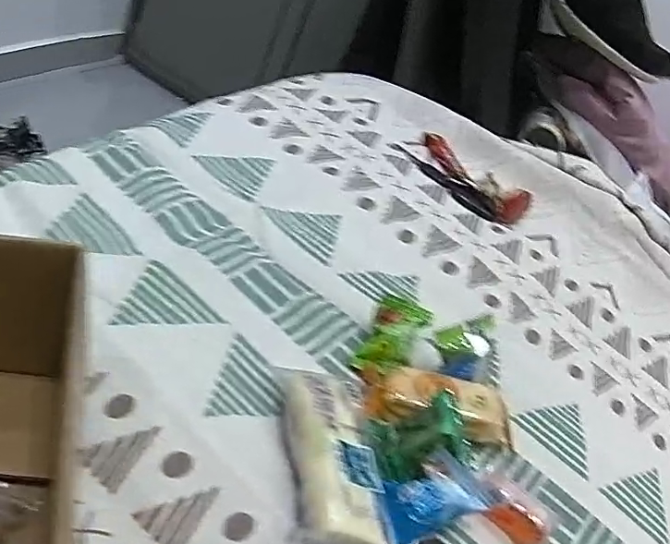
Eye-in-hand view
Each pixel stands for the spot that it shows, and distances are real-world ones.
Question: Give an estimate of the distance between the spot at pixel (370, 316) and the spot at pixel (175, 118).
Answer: ~27.0 cm

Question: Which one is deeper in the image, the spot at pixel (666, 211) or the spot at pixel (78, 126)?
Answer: The spot at pixel (78, 126)

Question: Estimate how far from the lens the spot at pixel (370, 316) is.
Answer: ~50.5 cm

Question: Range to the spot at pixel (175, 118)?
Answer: ~61.9 cm

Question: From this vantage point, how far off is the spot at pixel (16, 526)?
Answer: ~27.5 cm

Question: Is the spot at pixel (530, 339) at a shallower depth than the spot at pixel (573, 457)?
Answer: No

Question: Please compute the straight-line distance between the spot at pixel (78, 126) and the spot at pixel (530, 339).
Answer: ~120.7 cm

